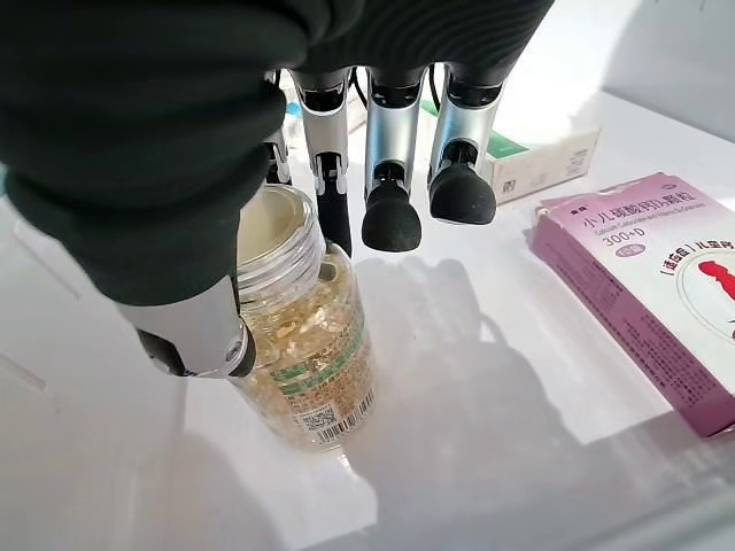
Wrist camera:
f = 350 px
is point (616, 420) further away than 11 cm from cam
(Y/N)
Y.
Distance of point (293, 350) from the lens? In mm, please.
About 93 mm.
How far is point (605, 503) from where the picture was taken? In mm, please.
About 128 mm.
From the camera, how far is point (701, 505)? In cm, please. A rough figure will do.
About 12 cm.
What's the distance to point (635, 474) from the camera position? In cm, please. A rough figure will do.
About 13 cm.
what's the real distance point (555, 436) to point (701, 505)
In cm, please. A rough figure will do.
About 5 cm.
